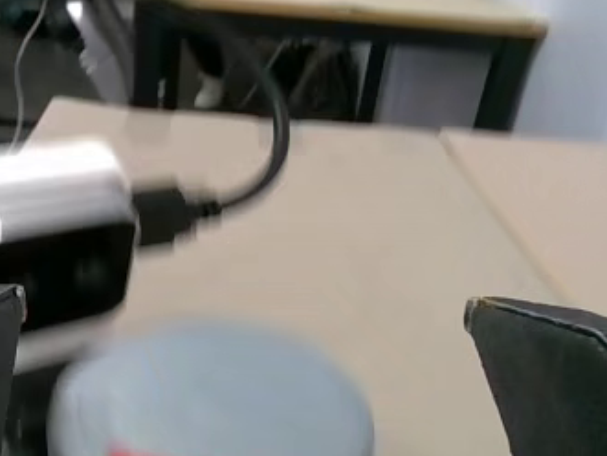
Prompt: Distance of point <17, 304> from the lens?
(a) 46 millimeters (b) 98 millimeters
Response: (b) 98 millimeters

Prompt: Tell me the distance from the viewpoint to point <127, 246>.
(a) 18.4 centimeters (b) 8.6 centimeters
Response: (a) 18.4 centimeters

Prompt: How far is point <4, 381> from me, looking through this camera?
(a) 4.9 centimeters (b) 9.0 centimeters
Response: (b) 9.0 centimeters

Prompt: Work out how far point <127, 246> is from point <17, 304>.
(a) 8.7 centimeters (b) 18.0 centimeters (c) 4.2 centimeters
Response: (a) 8.7 centimeters

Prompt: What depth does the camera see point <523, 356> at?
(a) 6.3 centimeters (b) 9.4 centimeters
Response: (b) 9.4 centimeters

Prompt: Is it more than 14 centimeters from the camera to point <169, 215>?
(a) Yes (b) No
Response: (a) Yes

